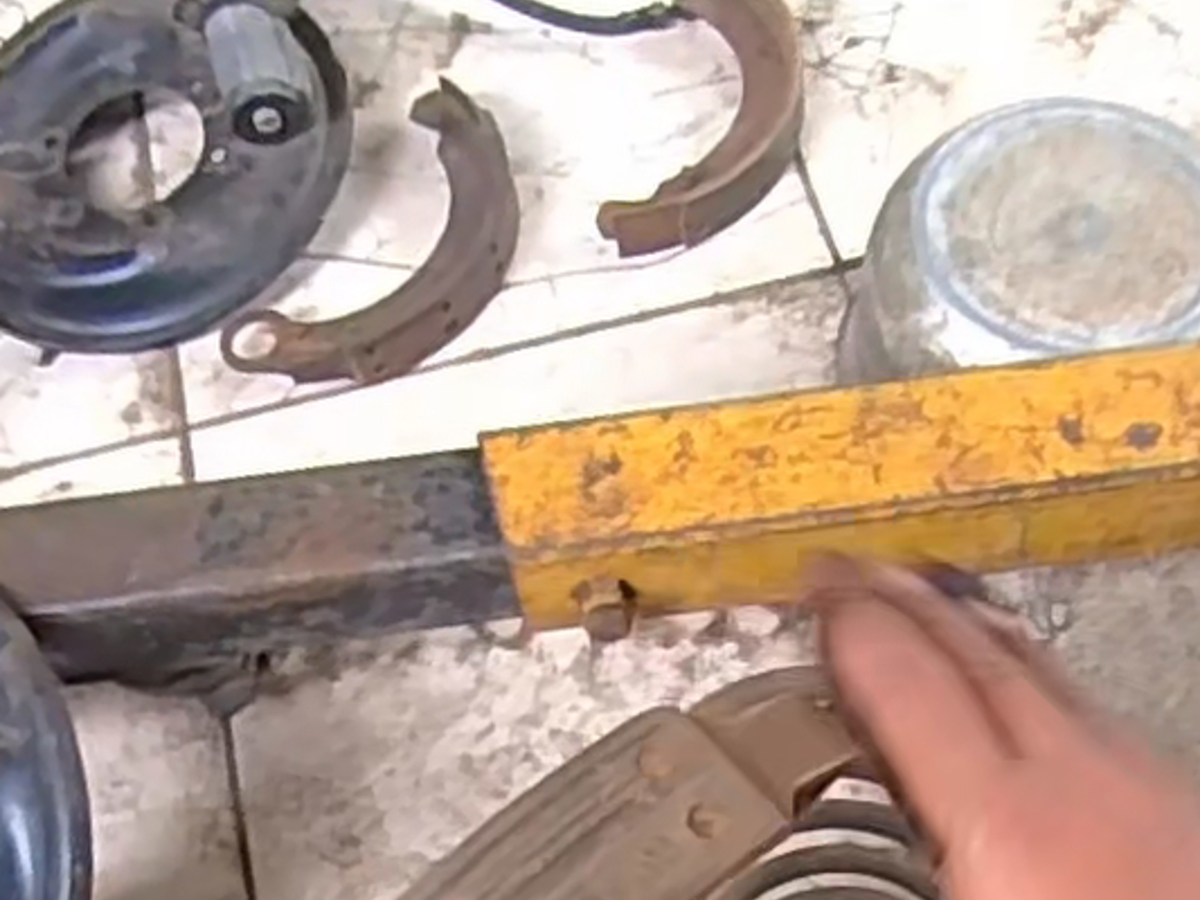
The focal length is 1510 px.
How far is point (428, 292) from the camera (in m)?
0.912
